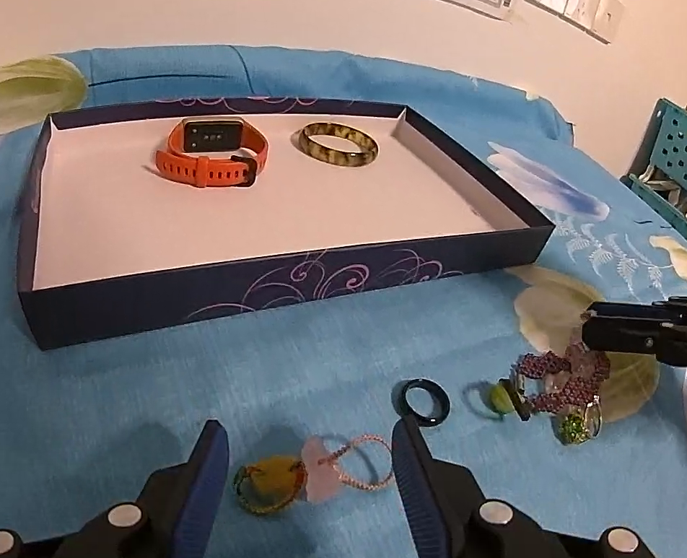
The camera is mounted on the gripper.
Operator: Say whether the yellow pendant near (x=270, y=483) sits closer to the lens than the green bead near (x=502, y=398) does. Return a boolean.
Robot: True
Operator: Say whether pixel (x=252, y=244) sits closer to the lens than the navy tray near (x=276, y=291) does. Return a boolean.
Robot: False
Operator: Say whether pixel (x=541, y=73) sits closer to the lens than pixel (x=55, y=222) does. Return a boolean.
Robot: False
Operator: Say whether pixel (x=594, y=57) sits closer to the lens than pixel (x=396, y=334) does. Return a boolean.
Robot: False
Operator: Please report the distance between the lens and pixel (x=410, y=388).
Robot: About 0.180 m
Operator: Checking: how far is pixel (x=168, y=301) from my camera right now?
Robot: About 0.162 m
